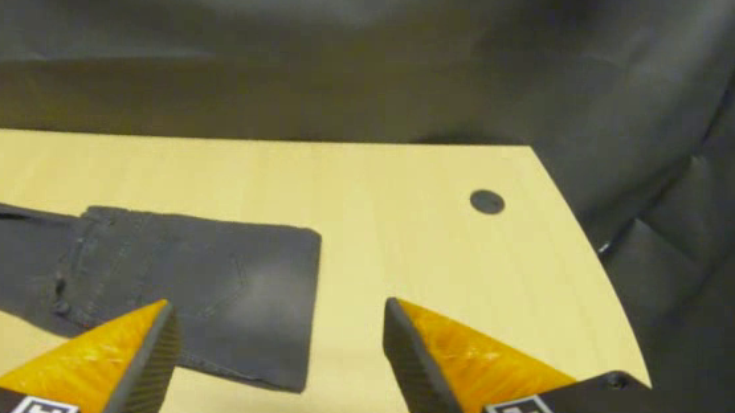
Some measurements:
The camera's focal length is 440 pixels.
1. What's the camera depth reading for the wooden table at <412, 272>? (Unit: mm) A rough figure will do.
Depth: 513mm.
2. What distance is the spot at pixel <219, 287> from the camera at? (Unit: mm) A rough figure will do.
438mm, roughly.
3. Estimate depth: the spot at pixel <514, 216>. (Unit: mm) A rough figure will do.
It's 604mm away.
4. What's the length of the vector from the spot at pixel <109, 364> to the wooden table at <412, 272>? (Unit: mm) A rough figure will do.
Approximately 437mm.
